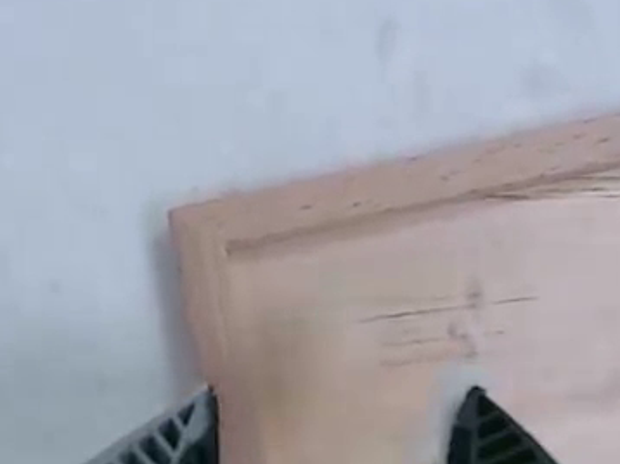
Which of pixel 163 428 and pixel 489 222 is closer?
pixel 163 428

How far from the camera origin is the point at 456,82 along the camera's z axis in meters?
0.178

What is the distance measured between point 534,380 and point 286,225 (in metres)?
0.062

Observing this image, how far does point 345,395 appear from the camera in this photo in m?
0.167

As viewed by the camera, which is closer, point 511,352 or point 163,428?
point 163,428

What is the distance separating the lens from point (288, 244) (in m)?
0.171

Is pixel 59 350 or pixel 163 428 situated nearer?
pixel 163 428

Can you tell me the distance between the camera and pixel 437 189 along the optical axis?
17.2 centimetres

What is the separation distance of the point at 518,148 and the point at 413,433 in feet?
0.215

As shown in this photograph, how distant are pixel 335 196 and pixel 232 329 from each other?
36mm

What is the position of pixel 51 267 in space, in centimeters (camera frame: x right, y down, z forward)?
(-5.7, 0.8, 17.0)

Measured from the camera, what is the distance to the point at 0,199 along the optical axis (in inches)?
6.78

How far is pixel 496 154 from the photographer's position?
0.173 meters

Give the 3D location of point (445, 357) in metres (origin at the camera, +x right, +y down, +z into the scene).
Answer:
(0.029, 0.027, 0.169)

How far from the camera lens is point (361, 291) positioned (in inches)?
6.71

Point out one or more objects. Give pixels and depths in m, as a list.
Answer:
- grained wooden tray (473, 170): 0.173 m

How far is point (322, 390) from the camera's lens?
6.58 inches

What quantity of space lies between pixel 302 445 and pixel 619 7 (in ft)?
0.390
